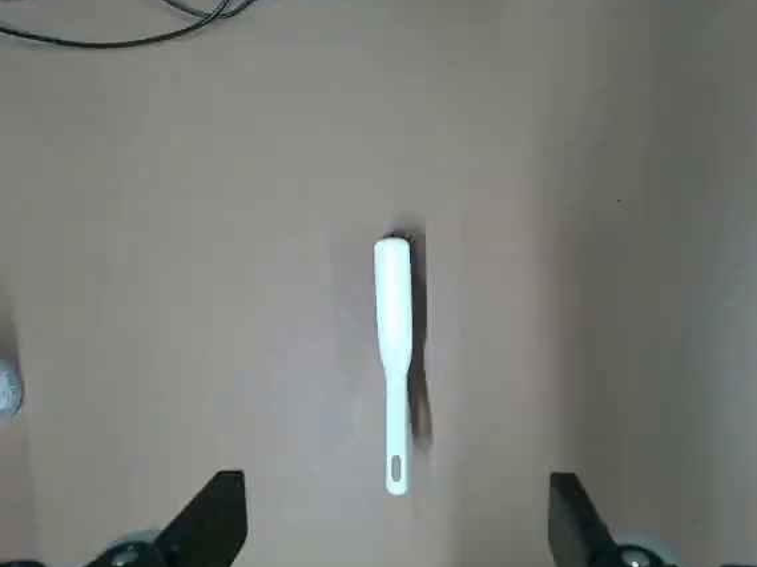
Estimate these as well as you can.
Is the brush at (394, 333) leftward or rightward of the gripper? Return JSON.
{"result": "left"}
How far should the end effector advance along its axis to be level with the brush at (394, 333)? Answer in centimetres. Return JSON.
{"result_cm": 40.7}
